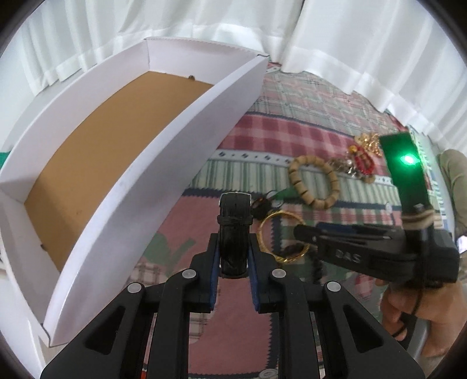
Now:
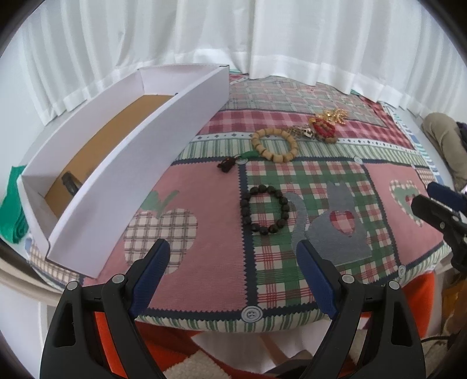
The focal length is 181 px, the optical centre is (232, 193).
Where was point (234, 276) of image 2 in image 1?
[257, 346]
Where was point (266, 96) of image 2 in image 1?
[302, 100]
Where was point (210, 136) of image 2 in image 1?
[237, 154]
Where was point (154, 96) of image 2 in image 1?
[162, 74]
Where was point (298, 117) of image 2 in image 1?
[338, 139]
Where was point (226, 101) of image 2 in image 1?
[256, 100]
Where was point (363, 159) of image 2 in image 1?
[393, 206]
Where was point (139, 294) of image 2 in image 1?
on the gripper
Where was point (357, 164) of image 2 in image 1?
[387, 213]
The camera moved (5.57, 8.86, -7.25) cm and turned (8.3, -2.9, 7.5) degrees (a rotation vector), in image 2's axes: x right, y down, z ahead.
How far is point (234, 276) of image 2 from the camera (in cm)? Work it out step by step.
Same point in image 1: (257, 346)
Lens distortion: too large to triangulate
Depth by eye ≈ 18.8 cm
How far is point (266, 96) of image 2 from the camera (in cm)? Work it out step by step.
Same point in image 1: (302, 100)
Lens distortion: too large to triangulate
Depth by eye ≈ 43.4 cm
